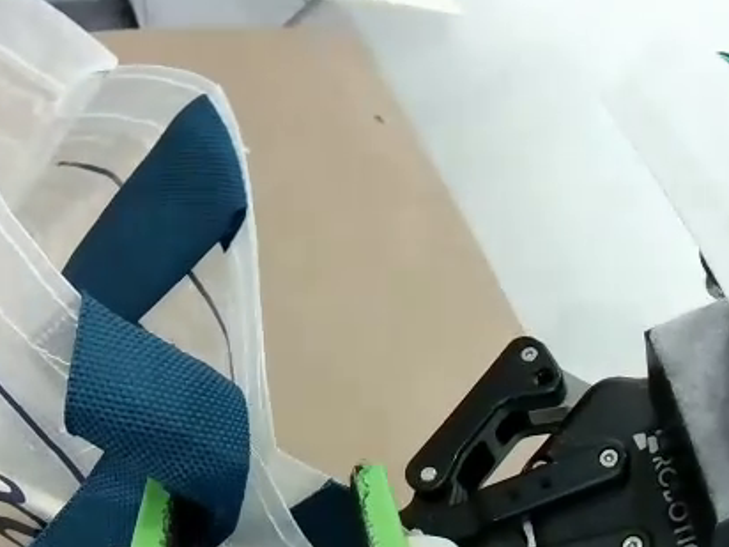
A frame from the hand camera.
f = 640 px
**Question:** Tell me how far it is between the surface at [460, 436] and the blue strap at [161, 415].
[A] 9.8 cm
[B] 16.4 cm
[C] 27.5 cm
**Answer:** [A]

**Question:** Depth estimate for the blue strap at [161, 415], please.
[A] 11.0 cm
[B] 20.7 cm
**Answer:** [A]

**Question:** How far away from the viewer does the surface at [399, 252] sit?
[A] 35.2 cm
[B] 69.8 cm
**Answer:** [B]

**Question:** Find the real distance, not the image one, between the surface at [399, 252] and the surface at [462, 30].
[A] 88.0 cm
[B] 930.6 cm
[C] 193.2 cm
[D] 424.0 cm
**Answer:** [A]

